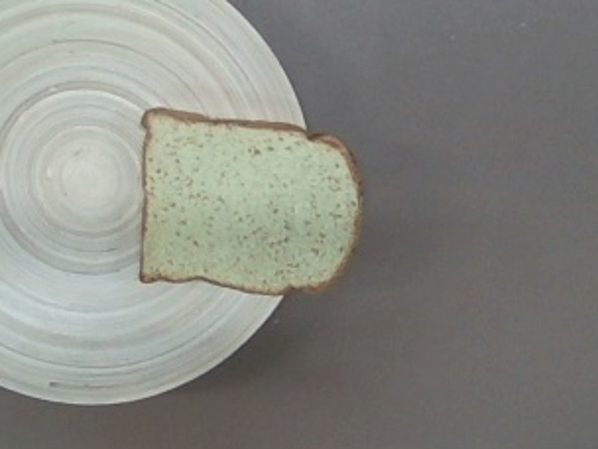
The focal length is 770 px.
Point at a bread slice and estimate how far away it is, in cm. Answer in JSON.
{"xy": [250, 203], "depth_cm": 48.3}
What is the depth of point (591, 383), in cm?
57.1
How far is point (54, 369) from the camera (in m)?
0.523
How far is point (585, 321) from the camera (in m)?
0.560
